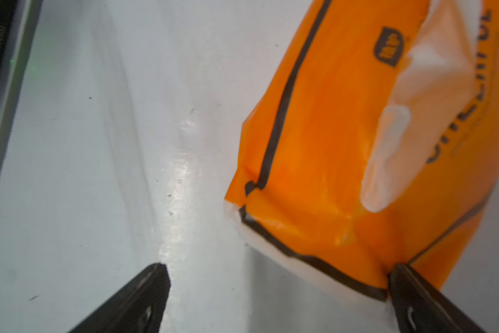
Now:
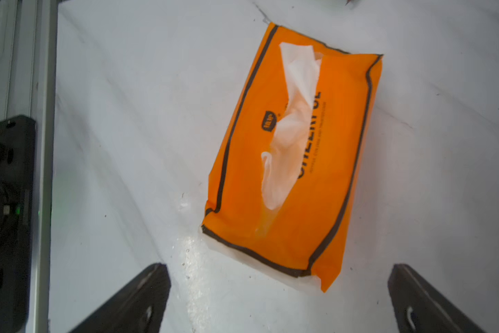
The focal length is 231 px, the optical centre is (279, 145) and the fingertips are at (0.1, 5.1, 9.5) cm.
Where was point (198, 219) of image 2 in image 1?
[205, 151]
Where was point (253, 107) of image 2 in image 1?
[353, 14]
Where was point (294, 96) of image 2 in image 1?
[439, 8]
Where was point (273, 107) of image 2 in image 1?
[398, 21]
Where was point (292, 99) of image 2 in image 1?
[434, 12]
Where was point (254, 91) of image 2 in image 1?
out of view
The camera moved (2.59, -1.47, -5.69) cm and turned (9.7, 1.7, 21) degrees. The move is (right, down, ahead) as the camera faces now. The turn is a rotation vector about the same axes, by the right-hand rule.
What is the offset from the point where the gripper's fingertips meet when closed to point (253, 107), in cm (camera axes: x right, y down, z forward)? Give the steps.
Match in image 1: (353, 14)
Lens distortion: small
Corrected for the turn = (353, 14) rotated by (-9.7, -1.7, -21) degrees = (299, 47)
Parallax in y = 47 - 107 = -60 px
Pixels from centre = 47 - 145 = -98 px
Depth = (focal length * move down - pixels from centre * move ahead) / parallax = (231 * (-1.47) - (-98) * (-5.69)) / (-60) = (-339.57 - 557.62) / (-60) = -897.19 / (-60) = 15.0 cm
Right of the camera ≈ -1.7 cm
Down from the camera ≈ -2.3 cm
Offset = (right, down, depth) - fingertips = (-1.7, -2.3, 15.0) - (0.1, 5.1, 9.5) = (-1.8, -7.4, 5.5) cm
Between the fingers? no
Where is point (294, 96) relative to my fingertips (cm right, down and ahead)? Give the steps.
Match in image 1: (439, 8)
Lens distortion: small
Corrected for the turn = (439, 8) rotated by (-9.7, -1.7, -21) degrees = (369, 17)
Parallax in y = 17 - 96 = -79 px
Pixels from centre = 17 - 145 = -128 px
Depth = (focal length * move down - pixels from centre * move ahead) / parallax = (231 * (-1.47) - (-128) * (-5.69)) / (-79) = (-339.57 - 728.32) / (-79) = -1067.89 / (-79) = 13.5 cm
Right of the camera ≈ 0.9 cm
Down from the camera ≈ -2.6 cm
Offset = (right, down, depth) - fingertips = (0.9, -2.6, 13.5) - (0.1, 5.1, 9.5) = (0.8, -7.7, 4.0) cm
Between the fingers? no
